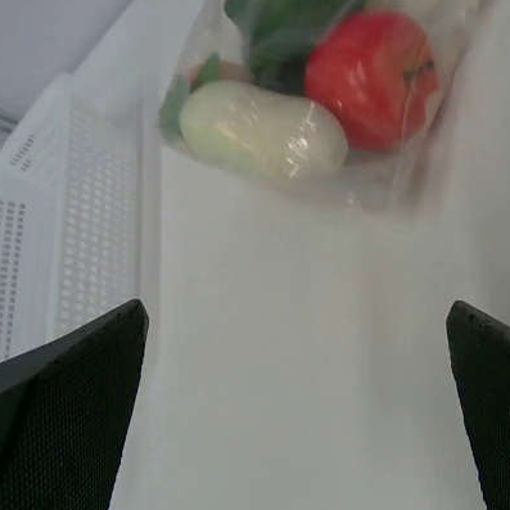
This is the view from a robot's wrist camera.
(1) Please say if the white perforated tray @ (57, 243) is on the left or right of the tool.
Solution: Left
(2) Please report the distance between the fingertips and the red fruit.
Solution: 20.3 cm
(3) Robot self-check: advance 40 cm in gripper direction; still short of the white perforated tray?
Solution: No
